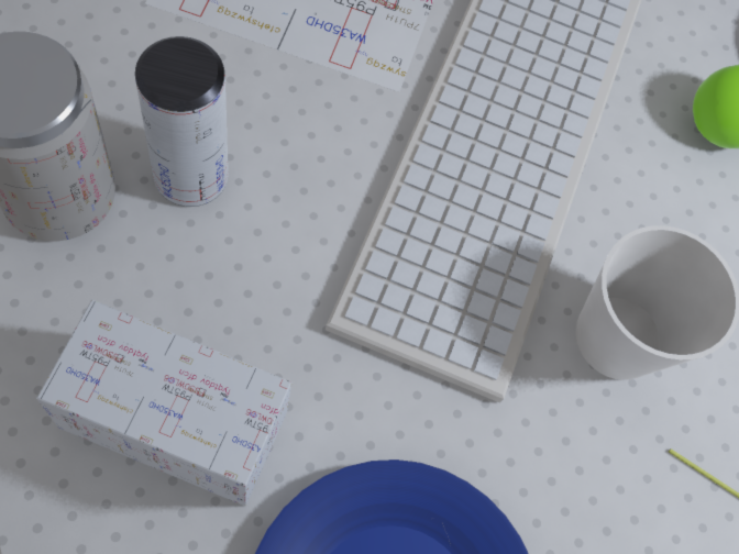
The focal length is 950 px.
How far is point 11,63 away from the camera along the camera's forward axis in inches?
21.42

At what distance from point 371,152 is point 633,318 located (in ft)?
0.75

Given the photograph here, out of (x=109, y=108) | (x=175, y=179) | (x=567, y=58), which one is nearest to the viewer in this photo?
(x=175, y=179)

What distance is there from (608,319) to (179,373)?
0.26m

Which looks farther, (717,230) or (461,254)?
(717,230)

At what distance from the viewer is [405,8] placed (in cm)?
76.7

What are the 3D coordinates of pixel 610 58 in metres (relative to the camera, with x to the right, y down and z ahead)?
(0.193, -0.174, 0.756)

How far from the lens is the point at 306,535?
23.19 inches

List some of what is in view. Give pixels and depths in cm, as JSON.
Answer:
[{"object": "box", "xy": [166, 401], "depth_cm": 54.7}, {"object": "keyboard", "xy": [485, 189], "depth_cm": 69.2}, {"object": "jar", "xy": [34, 133], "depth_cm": 53.1}, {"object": "can", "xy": [184, 119], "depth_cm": 56.5}]

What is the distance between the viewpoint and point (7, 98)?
0.54m

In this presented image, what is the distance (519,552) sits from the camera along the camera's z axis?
59.6cm

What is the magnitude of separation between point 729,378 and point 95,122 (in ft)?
1.53

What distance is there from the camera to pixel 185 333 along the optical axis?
2.103 feet

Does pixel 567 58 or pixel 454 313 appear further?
pixel 567 58

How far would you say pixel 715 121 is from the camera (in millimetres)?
715

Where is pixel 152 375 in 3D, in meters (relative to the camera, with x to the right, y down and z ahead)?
(-0.127, 0.057, 0.552)

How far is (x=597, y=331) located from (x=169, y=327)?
0.936 ft

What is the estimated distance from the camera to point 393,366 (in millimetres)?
650
